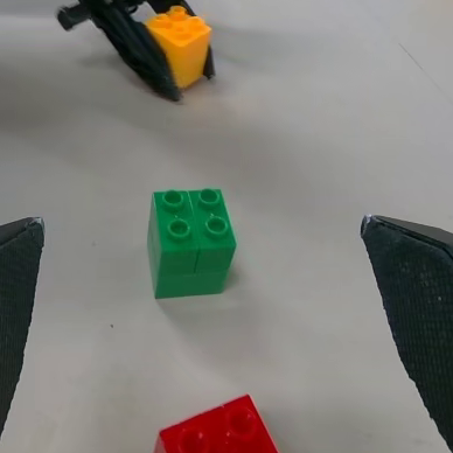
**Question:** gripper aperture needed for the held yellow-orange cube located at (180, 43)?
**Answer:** Around 0.032 m.

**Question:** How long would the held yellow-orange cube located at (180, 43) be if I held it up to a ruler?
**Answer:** Around 0.045 m.

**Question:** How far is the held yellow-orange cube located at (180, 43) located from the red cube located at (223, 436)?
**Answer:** Around 0.211 m.

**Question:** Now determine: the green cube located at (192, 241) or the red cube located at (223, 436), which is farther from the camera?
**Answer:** The green cube.

